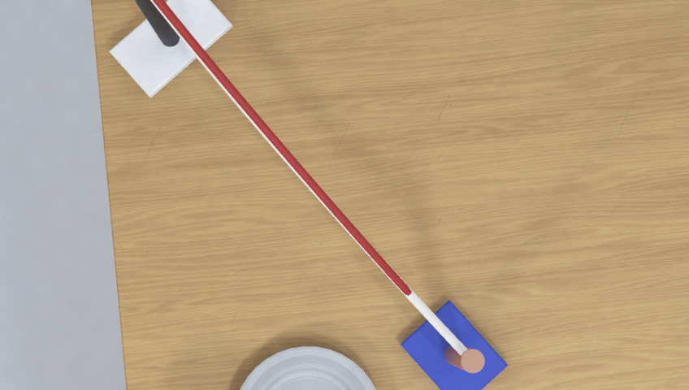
- In the actual world, point (623,356) is how far from point (314,39) (m)? Round it. Use a full sentence.
- Between point (623,356) and point (314,39), the distance is 0.5 m.
- Which is at a greater distance from the camera, point (479,369) or point (518,101)? Use a full sentence.
- Between point (479,369) and point (518,101), the more distant from the lens is point (518,101).
- Tell me the distance from the camera to point (610,114). I need it in m. Round it. Use a full sentence.
- Measured from the camera, point (610,114) is 1.4 m away.
- Say the depth of point (360,375). I need it in m. Round it. Use a full sentence.
- From the lens, point (360,375) is about 1.4 m away.
- is point (487,365) further away than 0.9 m from cam
Reply YES or NO.
- YES
